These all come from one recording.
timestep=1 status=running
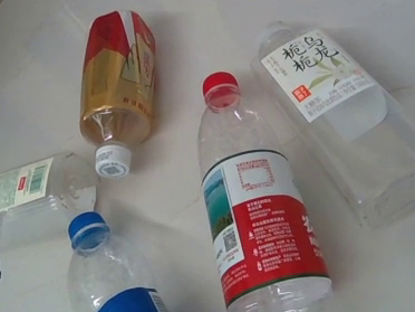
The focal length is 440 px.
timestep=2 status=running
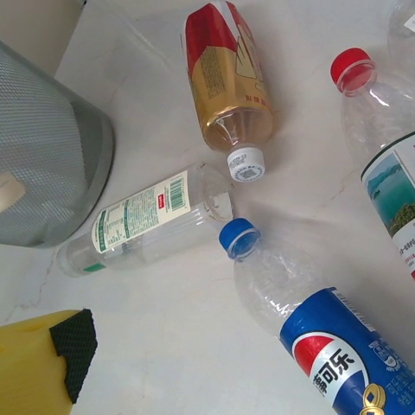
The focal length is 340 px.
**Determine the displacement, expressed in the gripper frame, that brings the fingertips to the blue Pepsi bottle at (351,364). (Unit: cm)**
4.9 cm to the right, 8.3 cm down and 5.5 cm forward

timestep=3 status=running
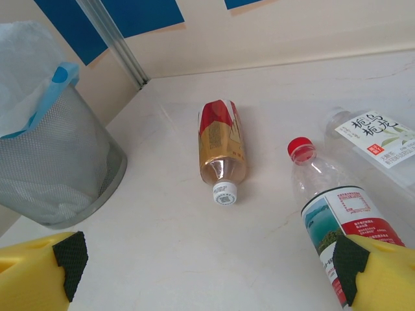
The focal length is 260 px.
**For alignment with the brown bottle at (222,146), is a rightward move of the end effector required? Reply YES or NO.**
YES

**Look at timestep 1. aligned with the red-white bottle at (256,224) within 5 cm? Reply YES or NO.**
NO

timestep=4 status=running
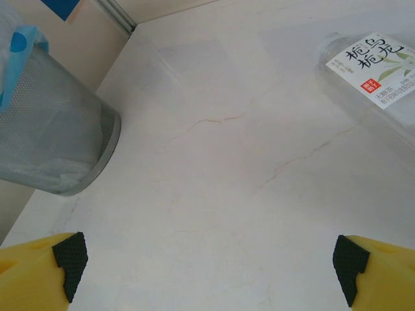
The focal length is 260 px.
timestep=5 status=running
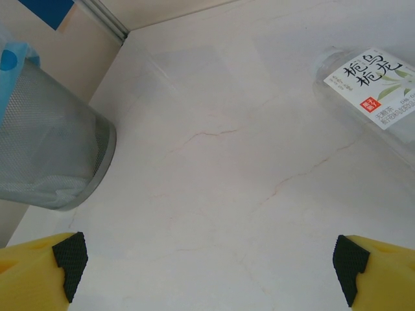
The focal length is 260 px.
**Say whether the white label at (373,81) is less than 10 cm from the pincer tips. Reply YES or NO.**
NO

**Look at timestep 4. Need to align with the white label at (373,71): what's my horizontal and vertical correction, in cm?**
14.4 cm to the right and 3.8 cm up

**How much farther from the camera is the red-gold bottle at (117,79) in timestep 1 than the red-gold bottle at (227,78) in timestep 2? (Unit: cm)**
11.9 cm

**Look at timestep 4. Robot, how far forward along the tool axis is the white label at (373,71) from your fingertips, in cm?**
16.5 cm

